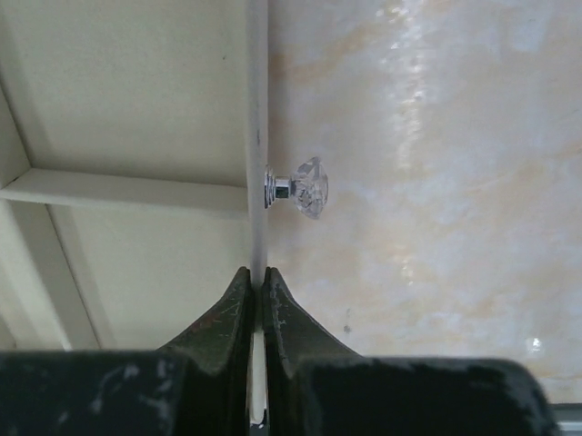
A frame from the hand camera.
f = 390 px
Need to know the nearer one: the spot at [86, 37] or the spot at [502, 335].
In the comparison between the spot at [86, 37] and the spot at [502, 335], the closer to the camera is the spot at [86, 37].
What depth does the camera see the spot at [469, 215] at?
The distance from the camera to the spot at [469, 215] is 19.3 cm.
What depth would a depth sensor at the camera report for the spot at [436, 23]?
The estimated depth of the spot at [436, 23] from the camera is 14.7 cm.
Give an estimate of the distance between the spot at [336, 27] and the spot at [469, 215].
Straight-line distance, the spot at [336, 27] to the spot at [469, 215]: 10.8 cm.
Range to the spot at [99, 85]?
The distance from the camera to the spot at [99, 85] is 13.0 cm.
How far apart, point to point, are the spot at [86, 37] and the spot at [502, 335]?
Measured point to point, the spot at [86, 37] and the spot at [502, 335] are 25.8 cm apart.
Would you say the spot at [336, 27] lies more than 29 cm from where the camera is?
no
